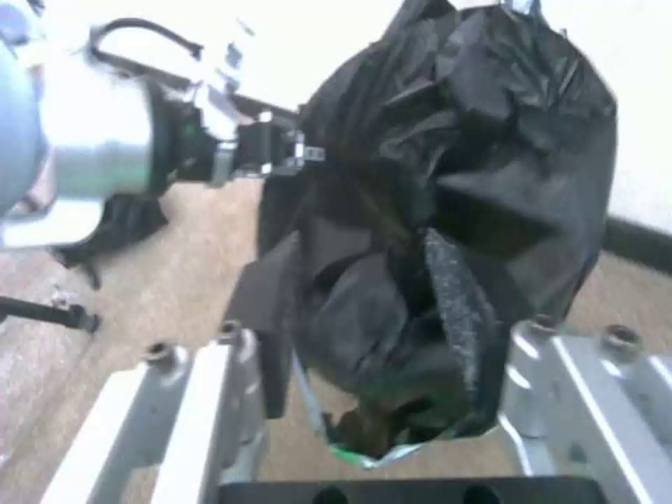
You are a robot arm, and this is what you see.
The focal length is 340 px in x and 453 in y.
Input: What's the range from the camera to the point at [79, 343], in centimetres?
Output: 74.2
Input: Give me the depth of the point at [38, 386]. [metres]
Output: 0.710
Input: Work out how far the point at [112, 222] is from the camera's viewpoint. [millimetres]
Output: 810
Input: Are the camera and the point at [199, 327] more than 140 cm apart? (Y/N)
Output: N.
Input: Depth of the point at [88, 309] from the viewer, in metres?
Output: 0.790
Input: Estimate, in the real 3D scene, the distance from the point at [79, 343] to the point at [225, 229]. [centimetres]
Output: 36.2
